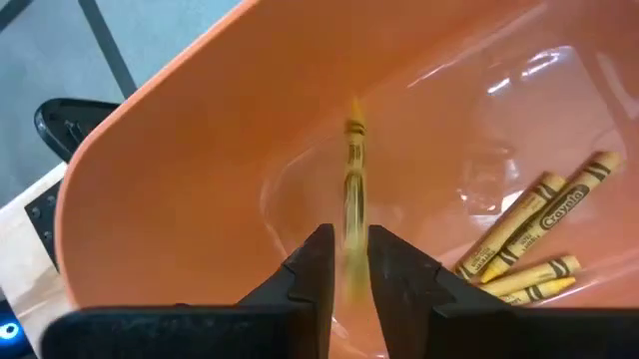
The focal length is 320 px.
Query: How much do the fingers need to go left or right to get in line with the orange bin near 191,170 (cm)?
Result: 7.0 cm to the left
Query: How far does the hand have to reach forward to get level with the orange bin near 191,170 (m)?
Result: 0.042 m
